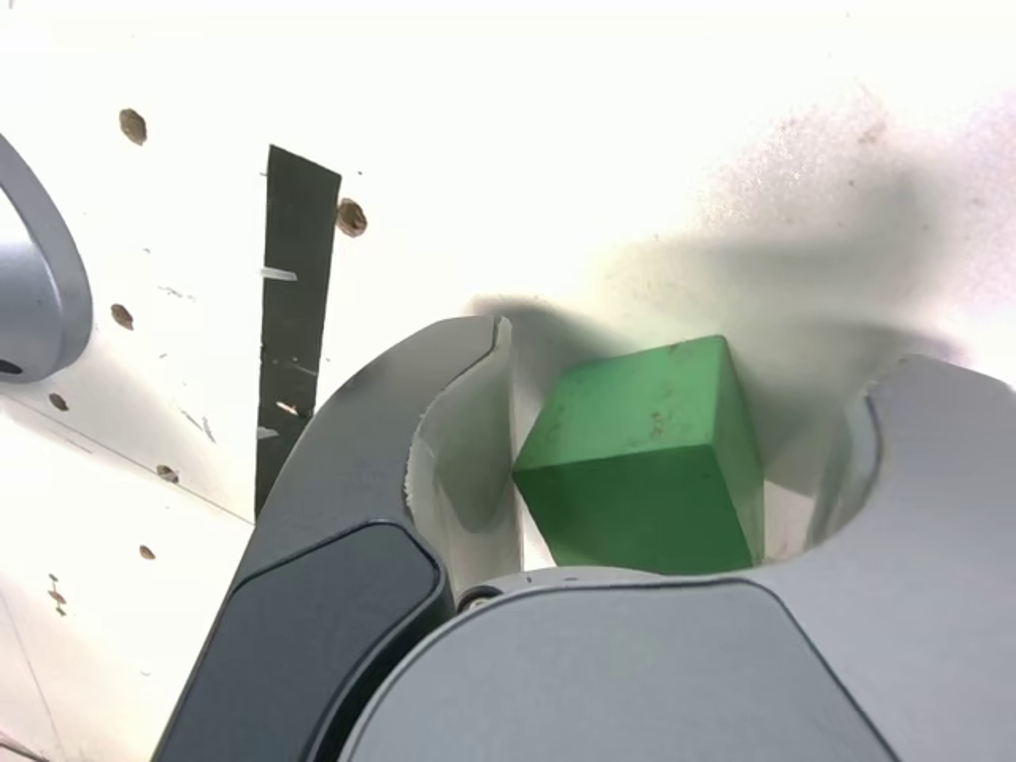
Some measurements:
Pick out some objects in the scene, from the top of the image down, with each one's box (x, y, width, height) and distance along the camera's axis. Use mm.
1. black tape strip: [254, 146, 87, 372], 154 mm
2. green cube: [514, 337, 250, 238], 111 mm

